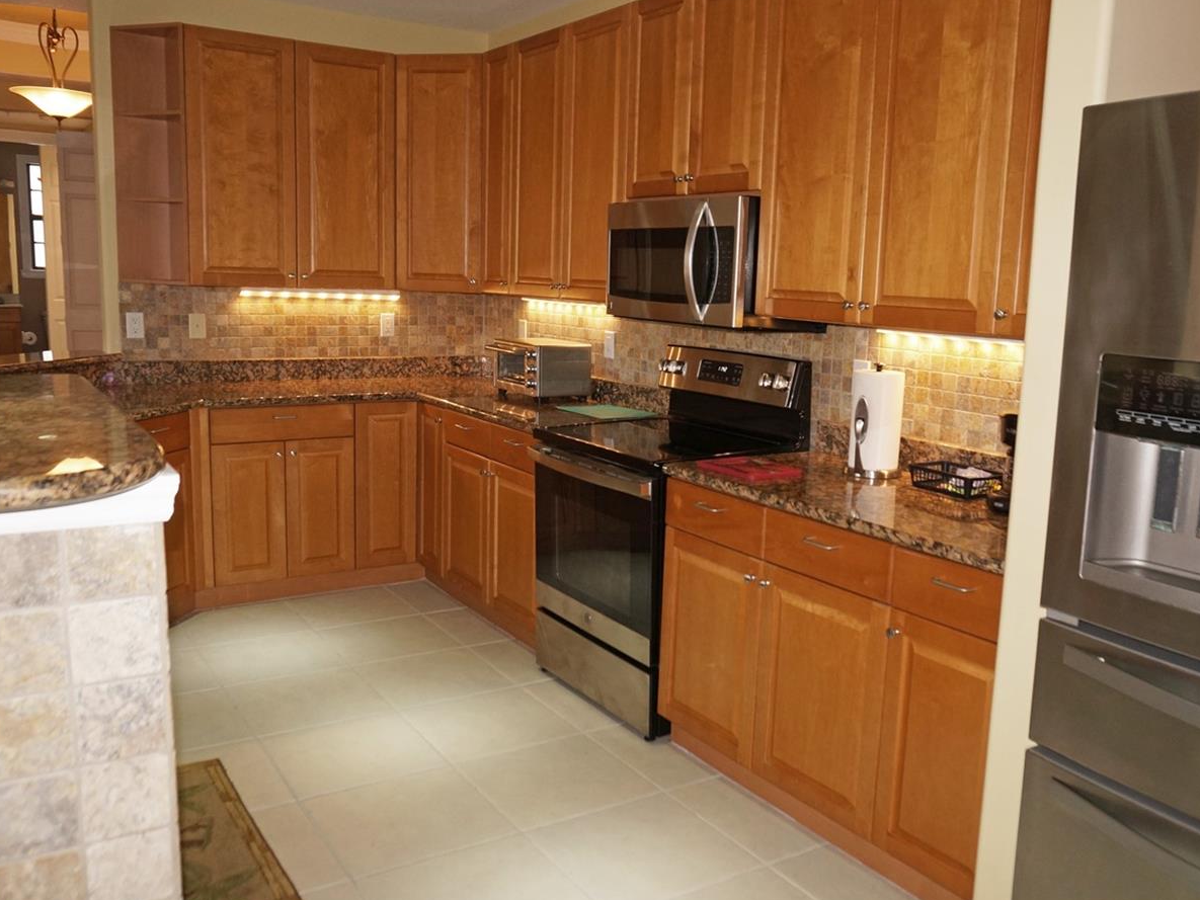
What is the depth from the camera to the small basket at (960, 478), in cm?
294.2
